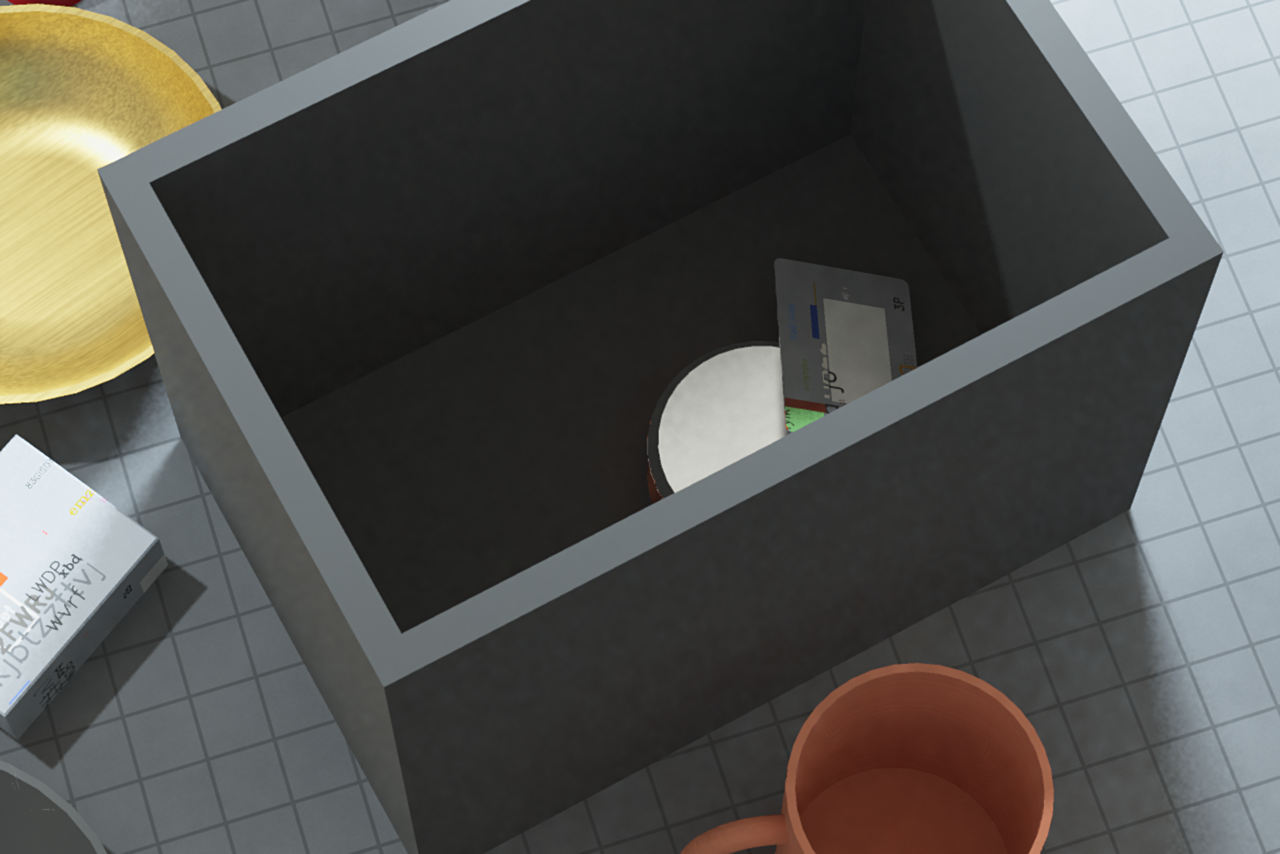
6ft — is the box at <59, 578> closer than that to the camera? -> Yes.
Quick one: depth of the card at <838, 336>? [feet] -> 4.2ft.
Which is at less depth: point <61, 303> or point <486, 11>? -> Point <486, 11>.
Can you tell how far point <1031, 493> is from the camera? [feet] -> 3.9ft.
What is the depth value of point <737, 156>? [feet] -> 4.3ft.
